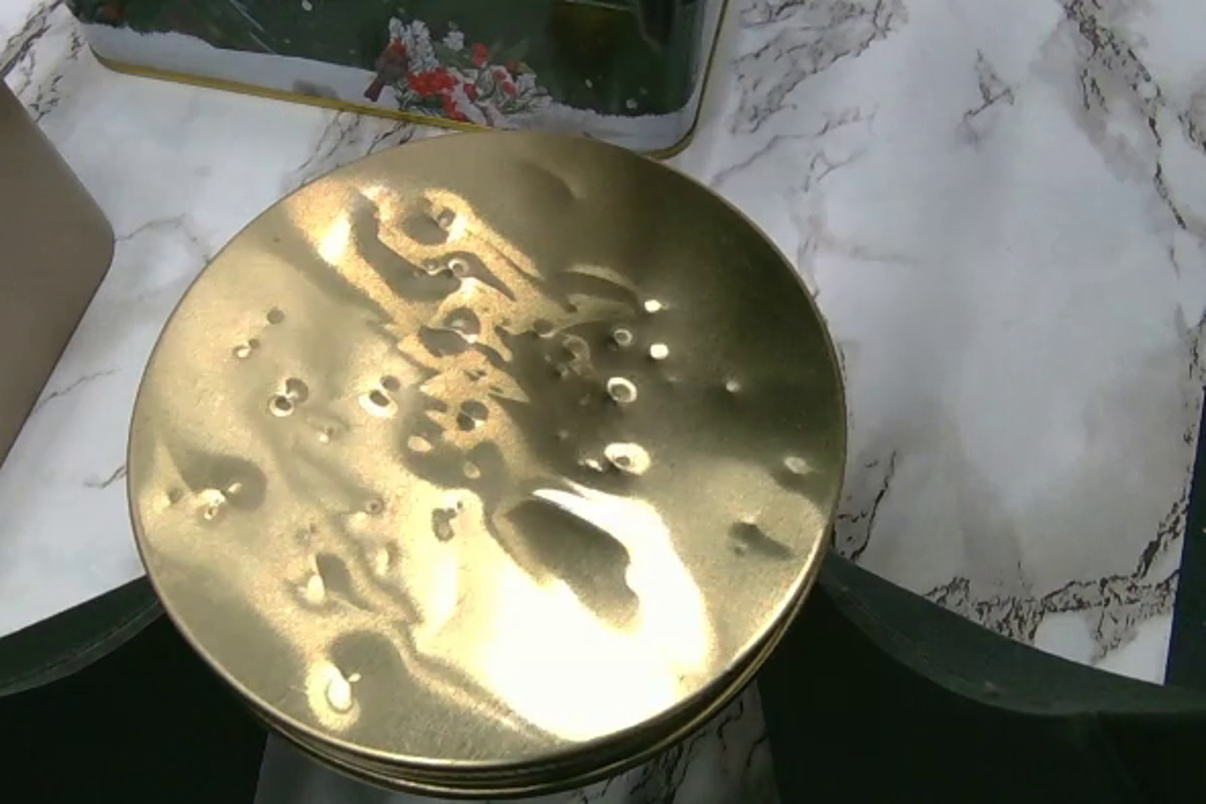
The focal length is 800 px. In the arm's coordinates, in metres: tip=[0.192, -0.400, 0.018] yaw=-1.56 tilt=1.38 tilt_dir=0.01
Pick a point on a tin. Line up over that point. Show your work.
Tin: pixel (392, 31)
Where the gripper would land: (524, 526)
Offset right in the image ≈ -0.030 m
Offset up in the image ≈ 0.111 m
Image right, in the arm's axes = (cos(yaw), sin(yaw)) = (cos(-1.56), sin(-1.56)) = (0.011, -1.000)
Image up, in the arm's axes = (-sin(yaw), cos(yaw)) = (1.000, 0.011)
Move = offset right * image right + offset up * image up = -0.030 * (0.011, -1.000) + 0.111 * (1.000, 0.011) = (0.111, 0.031) m
New position = tip + move = (0.192, -0.400) + (0.111, 0.031) = (0.303, -0.369) m
Distance to move = sqrt(0.111^2 + 0.031^2) = 0.115 m
Already lined up (within 0.02 m)? 0.115 >= 0.02, so no
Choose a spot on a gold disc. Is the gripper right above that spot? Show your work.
Gold disc: pixel (494, 466)
Where the gripper would land: (524, 526)
Offset right in the image ≈ 0.002 m
Offset up in the image ≈ -0.017 m, ignoring height (the point only appears above the landing spot because of the viewpoint)
Image right, in the arm's axes = (cos(yaw), sin(yaw)) = (cos(-1.56), sin(-1.56)) = (0.011, -1.000)
Image up, in the arm's axes = (-sin(yaw), cos(yaw)) = (1.000, 0.011)
Move = offset right * image right + offset up * image up = 0.002 * (0.011, -1.000) + (-0.017) * (1.000, 0.011) = (-0.017, -0.002) m
New position = tip + move = (0.192, -0.400) + (-0.017, -0.002) = (0.175, -0.402) m
Distance to move = sqrt((-0.017)^2 + (-0.002)^2) = 0.017 m
Lined up (within 0.02 m)? 0.017 < 0.02, so yes
